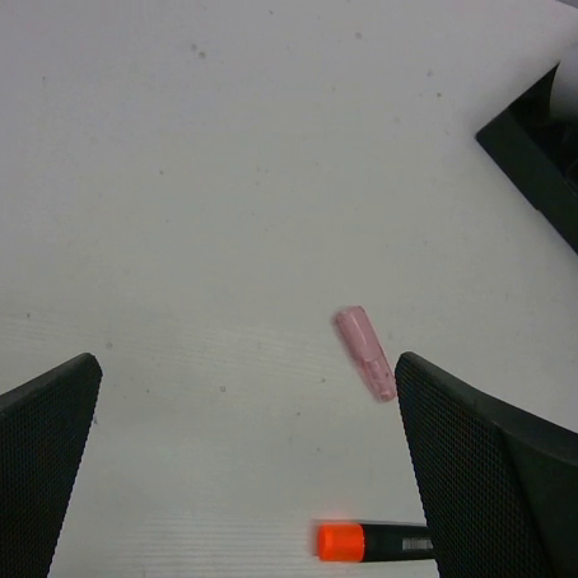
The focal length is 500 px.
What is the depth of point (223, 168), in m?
0.44
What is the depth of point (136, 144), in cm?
41.9
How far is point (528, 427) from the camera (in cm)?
8.8
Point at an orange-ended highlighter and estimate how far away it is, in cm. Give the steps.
Pixel: (344, 541)
Opposite edges: (374, 523), (374, 560)
Span in the image = 560 − 523 = 37 px
Real span ≈ 2.6 cm
Distance from the camera = focal length × real span ÷ span in the image = 500 × 2.6 ÷ 37 = 35.1 cm
